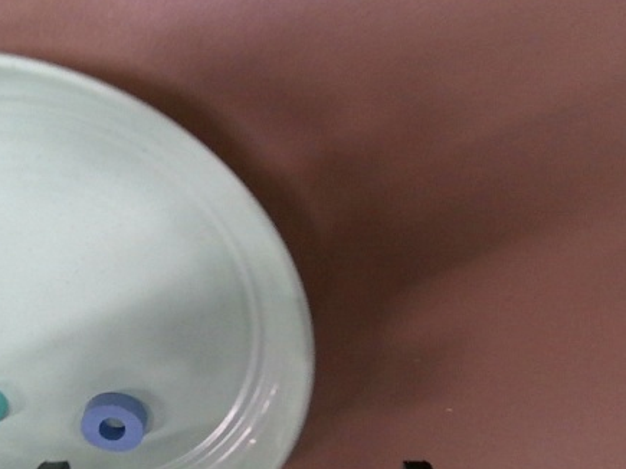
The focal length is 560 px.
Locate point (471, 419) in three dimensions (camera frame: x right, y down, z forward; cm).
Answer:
(6.4, 7.6, 22.8)

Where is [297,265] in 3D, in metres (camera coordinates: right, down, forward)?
(-0.006, 0.011, 0.198)

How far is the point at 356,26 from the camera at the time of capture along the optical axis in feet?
0.563

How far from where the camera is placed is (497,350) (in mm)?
217

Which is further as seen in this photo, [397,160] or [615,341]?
[615,341]

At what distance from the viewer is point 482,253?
0.202 metres

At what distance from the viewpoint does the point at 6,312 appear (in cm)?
19.3

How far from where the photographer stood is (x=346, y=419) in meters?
0.224

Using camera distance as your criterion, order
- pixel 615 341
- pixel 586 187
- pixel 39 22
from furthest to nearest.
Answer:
pixel 615 341
pixel 586 187
pixel 39 22

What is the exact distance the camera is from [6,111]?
16.2 centimetres

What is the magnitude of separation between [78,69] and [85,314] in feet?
0.277

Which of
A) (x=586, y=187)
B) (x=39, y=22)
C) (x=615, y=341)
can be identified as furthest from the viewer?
(x=615, y=341)

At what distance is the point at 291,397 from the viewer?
7.56 inches

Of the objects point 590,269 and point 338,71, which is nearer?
point 338,71

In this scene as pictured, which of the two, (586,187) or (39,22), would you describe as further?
(586,187)

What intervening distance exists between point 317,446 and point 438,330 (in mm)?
71

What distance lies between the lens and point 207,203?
0.571 ft

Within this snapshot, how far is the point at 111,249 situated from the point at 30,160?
3.8cm

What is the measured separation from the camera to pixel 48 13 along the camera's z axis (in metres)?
0.163

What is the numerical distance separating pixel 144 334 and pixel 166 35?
0.338ft

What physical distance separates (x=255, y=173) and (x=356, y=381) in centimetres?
9.2

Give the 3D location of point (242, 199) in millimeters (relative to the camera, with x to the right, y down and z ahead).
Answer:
(-21, -10, 162)
